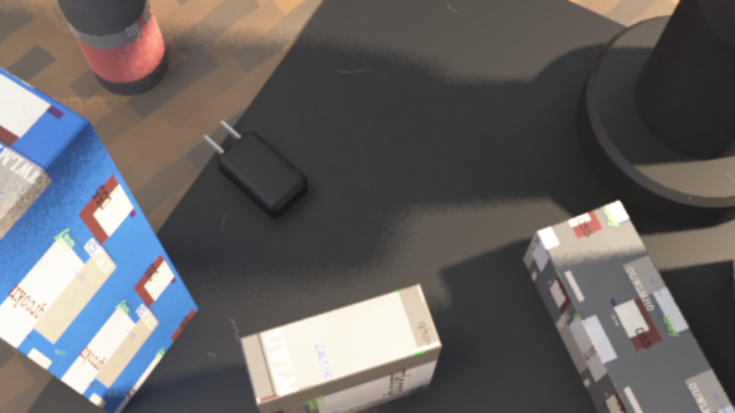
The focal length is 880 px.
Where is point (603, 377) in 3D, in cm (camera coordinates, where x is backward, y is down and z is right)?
(-41.6, 8.2, 11.3)

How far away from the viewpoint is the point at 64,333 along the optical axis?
34.2cm

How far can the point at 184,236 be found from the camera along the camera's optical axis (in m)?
0.480

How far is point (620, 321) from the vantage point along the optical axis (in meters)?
0.418

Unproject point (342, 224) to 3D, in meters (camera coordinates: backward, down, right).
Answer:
(-0.483, 0.010, -0.014)

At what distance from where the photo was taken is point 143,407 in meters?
0.443

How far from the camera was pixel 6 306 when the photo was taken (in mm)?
295

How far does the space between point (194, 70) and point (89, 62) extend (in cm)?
6.0

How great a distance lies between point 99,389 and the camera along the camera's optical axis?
40.3cm

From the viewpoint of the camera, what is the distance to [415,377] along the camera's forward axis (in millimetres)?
410

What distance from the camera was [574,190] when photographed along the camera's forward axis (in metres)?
0.492

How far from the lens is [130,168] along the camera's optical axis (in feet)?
1.636

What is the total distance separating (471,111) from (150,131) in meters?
0.186

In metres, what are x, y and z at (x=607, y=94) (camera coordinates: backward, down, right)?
(-0.477, -0.061, 0.132)
